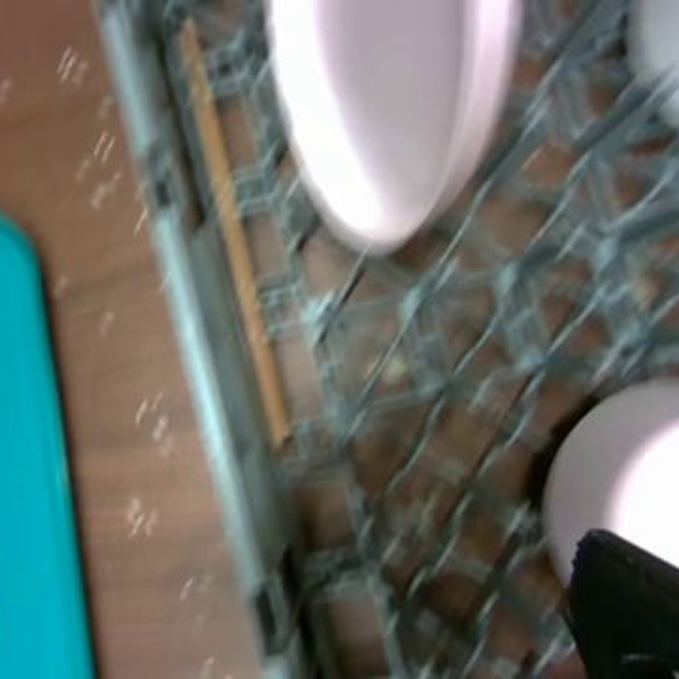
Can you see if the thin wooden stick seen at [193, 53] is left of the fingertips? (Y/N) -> Y
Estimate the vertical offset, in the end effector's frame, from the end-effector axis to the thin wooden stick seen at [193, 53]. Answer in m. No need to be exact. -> 0.07m up
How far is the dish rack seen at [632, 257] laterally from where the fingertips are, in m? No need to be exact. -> 0.18m to the right
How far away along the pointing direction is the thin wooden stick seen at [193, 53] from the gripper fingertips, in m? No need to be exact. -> 0.31m
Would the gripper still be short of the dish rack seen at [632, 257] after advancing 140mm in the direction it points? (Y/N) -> Y
